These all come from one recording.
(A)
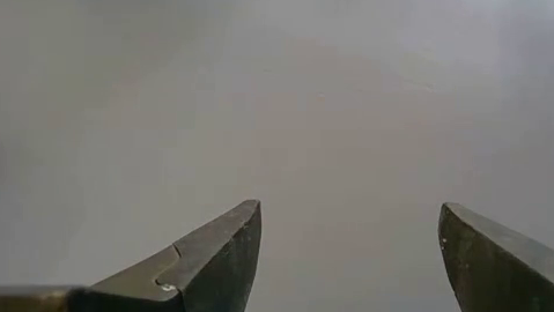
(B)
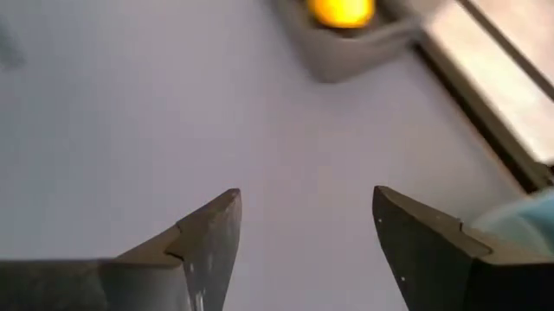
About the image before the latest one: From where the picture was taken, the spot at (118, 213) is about 238 millimetres away.
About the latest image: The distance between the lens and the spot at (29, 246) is 254 millimetres.
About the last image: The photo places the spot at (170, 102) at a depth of 310 millimetres.
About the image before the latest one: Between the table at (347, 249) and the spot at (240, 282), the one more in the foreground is the spot at (240, 282).
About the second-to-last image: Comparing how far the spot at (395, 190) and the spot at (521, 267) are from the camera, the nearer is the spot at (521, 267).
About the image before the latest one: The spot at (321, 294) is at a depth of 204 millimetres.
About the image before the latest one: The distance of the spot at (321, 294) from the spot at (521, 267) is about 152 millimetres.
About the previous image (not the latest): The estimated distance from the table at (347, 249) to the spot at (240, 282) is 135 millimetres.
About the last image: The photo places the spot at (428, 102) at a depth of 329 millimetres.
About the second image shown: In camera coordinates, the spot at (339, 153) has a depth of 301 millimetres.
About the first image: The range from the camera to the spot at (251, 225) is 96 millimetres.
